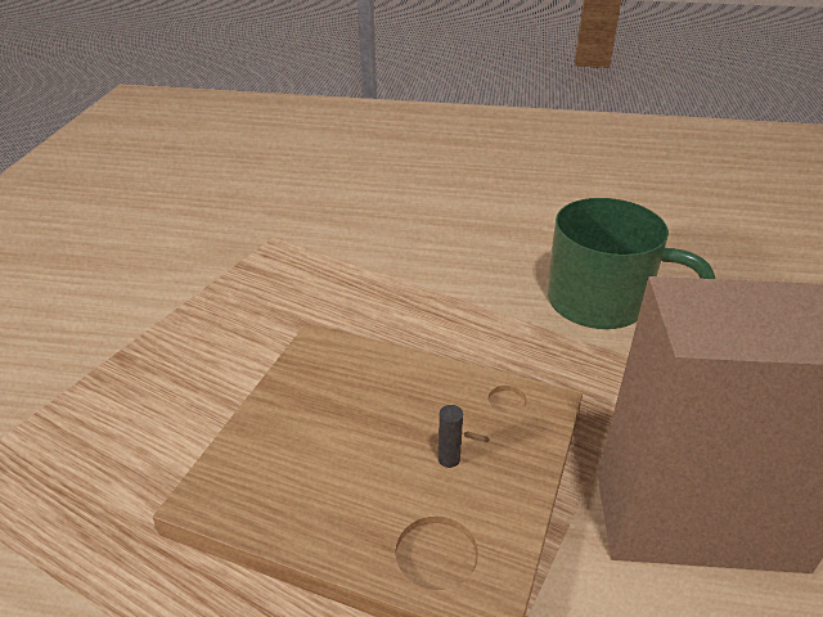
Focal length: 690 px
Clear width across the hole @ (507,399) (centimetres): 2.4 centimeters
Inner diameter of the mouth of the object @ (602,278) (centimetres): 7.5 centimeters
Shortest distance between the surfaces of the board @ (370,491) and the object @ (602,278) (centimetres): 8.4 centimeters
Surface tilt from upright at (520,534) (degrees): 90°
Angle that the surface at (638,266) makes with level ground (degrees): 89°
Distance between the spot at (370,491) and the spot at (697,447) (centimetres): 16.6 centimeters
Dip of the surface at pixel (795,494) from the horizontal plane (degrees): 90°
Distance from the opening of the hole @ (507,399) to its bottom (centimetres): 0.5 centimeters
